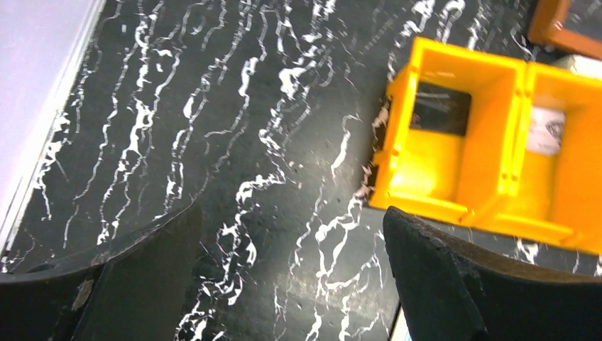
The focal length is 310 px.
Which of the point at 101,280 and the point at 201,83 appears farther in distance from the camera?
the point at 201,83

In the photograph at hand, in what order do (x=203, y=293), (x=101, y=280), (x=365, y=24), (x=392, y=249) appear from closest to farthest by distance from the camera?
(x=101, y=280), (x=392, y=249), (x=203, y=293), (x=365, y=24)

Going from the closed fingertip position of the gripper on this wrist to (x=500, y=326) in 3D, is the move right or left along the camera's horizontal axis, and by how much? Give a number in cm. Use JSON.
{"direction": "right", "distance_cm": 4.6}

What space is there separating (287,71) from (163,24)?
0.17m

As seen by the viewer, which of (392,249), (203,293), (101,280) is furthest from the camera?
(203,293)

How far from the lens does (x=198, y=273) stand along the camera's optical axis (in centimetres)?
36.9

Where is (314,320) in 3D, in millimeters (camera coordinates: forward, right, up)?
(368, 23, -177)

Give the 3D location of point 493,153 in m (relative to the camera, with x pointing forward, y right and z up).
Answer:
(0.324, 0.210, 0.022)

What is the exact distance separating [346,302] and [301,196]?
0.455ft

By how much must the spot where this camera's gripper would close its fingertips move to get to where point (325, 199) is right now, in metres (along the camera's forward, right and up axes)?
(0.229, 0.039, -0.015)

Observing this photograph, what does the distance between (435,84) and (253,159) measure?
246mm

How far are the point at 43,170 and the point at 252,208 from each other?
0.860 feet

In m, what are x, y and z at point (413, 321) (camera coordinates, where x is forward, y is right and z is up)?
(0.110, 0.043, -0.054)

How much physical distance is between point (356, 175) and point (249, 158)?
133 mm

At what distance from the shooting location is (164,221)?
116mm

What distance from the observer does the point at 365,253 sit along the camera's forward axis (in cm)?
37.5

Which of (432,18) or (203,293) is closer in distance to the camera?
(203,293)

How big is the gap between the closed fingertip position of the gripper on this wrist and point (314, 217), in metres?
0.23

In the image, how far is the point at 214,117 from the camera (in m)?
0.38

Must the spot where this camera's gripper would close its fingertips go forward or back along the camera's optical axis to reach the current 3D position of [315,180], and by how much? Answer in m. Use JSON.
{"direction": "forward", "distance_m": 0.230}

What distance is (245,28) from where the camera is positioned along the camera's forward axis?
39.1 cm

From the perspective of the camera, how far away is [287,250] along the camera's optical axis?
1.224ft

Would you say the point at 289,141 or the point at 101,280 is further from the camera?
the point at 289,141

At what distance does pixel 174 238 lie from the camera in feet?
0.38

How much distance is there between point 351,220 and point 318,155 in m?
0.09

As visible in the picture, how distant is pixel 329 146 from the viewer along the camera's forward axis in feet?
1.25

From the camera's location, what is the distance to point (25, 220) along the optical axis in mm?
370
